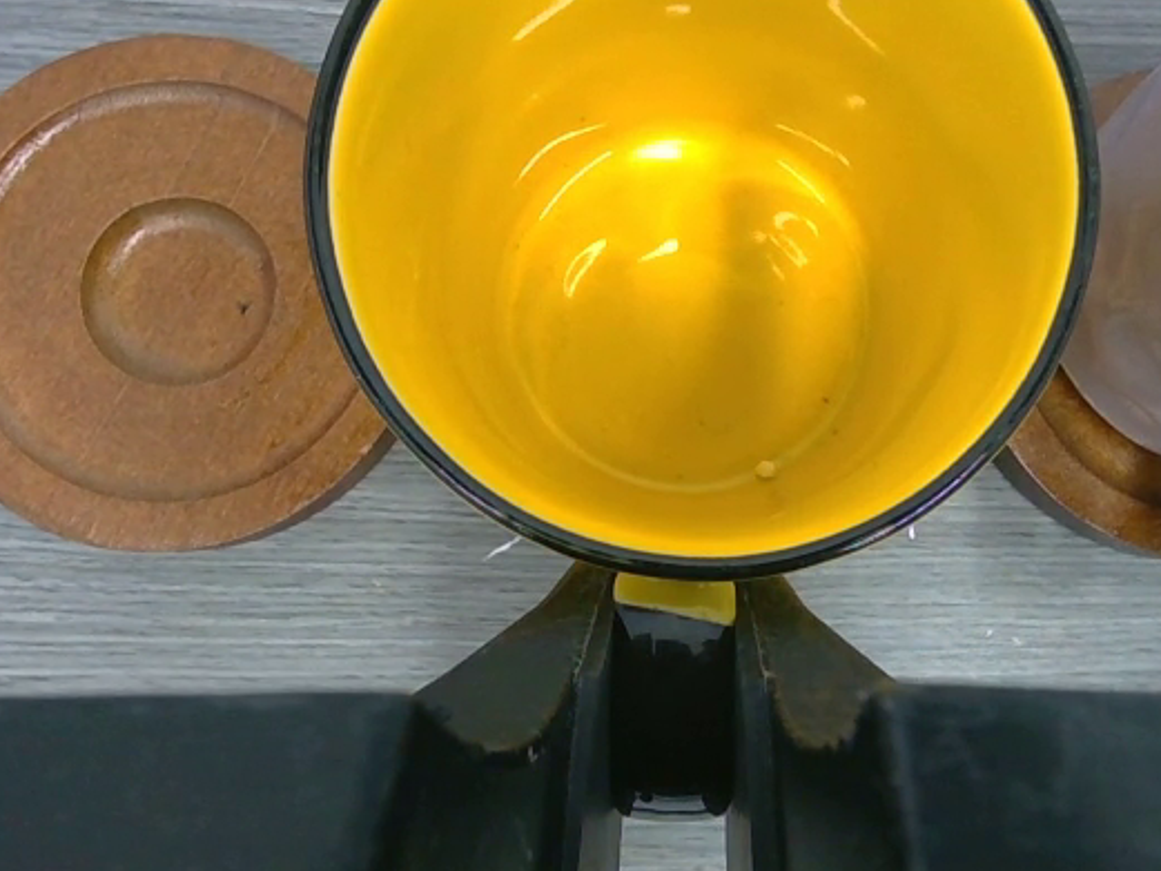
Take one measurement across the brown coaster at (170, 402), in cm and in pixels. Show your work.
Real span ~ 10.8 cm
Edge pixels: (177, 38), (177, 549)
Span in pixels = 549 - 38 = 511 px
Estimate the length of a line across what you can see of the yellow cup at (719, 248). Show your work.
Real span ~ 8.6 cm
Edge pixels: (315, 248), (1090, 248)
Span in pixels = 1090 - 315 = 775 px
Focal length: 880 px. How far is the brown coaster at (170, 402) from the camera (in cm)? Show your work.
Depth = focal length * real span / span in pixels = 880 * 10.8 / 511 = 18.6 cm
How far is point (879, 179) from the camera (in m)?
0.134
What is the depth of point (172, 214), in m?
0.185
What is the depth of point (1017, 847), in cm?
3.1
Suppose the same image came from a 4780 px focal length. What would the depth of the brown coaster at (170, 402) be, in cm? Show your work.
Depth = focal length * real span / span in pixels = 4780 * 10.8 / 511 = 101.0 cm
